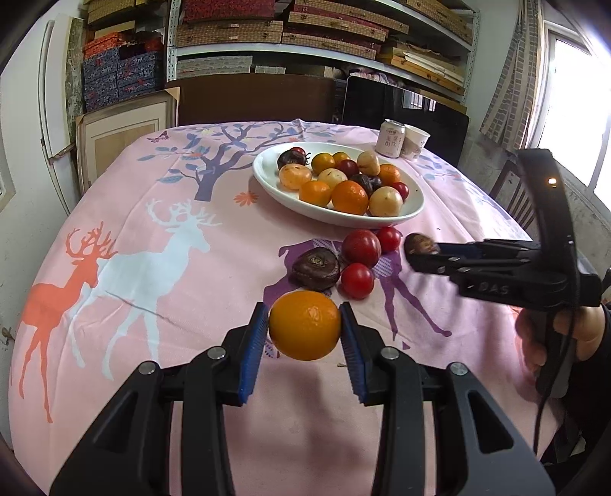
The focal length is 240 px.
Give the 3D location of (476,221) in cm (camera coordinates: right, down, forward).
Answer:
(31.9, -5.4, 34.2)

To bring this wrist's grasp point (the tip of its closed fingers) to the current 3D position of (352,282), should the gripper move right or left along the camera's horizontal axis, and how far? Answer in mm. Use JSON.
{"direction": "right", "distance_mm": 44}

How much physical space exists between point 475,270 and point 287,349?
0.131m

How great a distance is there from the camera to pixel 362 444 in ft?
0.369

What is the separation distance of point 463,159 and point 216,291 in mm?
1874

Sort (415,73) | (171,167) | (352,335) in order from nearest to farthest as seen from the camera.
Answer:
(352,335)
(171,167)
(415,73)

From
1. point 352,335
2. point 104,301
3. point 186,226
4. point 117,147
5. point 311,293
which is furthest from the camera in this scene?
point 117,147

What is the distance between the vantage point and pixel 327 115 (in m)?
1.129

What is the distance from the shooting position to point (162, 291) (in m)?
0.178

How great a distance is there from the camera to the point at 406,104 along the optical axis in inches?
41.51

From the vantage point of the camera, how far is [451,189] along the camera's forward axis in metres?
0.431

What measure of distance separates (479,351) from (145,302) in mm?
314

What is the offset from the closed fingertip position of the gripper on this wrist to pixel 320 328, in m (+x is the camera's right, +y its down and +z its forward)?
(0.009, 0.001, -0.025)

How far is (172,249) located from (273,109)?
1110mm

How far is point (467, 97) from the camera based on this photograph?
1.123 m

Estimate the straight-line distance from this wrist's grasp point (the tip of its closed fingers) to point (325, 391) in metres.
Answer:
0.067

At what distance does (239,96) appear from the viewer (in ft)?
3.166

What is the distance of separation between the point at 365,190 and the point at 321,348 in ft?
0.727

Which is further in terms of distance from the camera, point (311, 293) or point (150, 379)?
point (311, 293)

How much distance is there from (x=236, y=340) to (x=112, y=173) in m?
0.448

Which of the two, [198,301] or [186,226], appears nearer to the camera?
[198,301]

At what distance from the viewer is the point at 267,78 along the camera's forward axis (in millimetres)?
939

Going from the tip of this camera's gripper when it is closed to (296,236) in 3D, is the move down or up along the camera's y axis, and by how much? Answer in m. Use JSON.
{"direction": "up", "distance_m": 0.051}

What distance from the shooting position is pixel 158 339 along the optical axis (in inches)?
5.73

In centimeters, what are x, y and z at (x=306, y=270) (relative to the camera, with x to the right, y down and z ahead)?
(0.4, 1.6, 20.0)

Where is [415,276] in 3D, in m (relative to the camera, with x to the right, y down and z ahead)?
(0.126, 0.027, 0.239)

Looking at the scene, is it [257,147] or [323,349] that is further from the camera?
[257,147]
